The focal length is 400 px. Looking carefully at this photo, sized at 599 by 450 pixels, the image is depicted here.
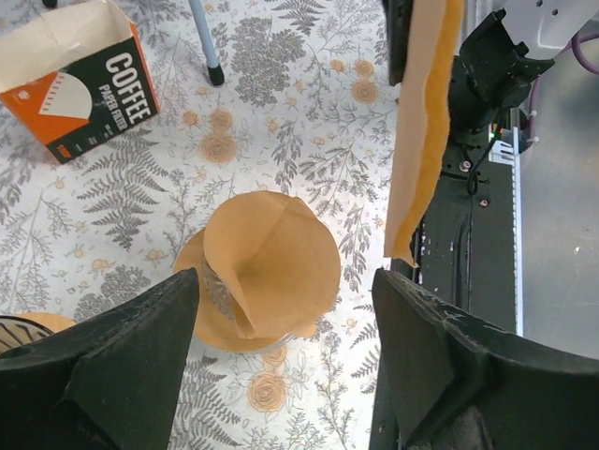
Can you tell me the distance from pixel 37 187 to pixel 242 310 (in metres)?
0.342

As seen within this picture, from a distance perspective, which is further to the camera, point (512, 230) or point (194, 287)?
point (512, 230)

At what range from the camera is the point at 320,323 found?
44.5cm

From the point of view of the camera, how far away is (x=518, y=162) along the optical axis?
0.555 metres

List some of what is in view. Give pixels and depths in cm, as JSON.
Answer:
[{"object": "held filter", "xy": [421, 131], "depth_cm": 9.7}, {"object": "orange coffee filter box", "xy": [69, 79], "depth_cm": 38.1}]

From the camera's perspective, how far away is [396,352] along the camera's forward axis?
116 mm

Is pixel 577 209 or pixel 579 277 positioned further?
pixel 577 209

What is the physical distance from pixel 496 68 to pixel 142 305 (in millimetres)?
463

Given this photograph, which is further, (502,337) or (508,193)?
(508,193)

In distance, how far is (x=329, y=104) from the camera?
54.9 centimetres

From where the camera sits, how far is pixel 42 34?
38.7cm

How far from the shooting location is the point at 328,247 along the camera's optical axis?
0.312 meters

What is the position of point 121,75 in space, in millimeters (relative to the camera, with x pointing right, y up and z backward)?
(-186, 156, -415)

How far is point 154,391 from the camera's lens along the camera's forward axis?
0.335 feet

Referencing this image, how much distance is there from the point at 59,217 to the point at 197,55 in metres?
0.278

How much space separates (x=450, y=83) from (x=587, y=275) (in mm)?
298

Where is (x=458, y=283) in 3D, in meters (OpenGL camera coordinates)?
(0.189, -0.070, -0.482)

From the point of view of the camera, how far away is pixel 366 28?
0.606 metres
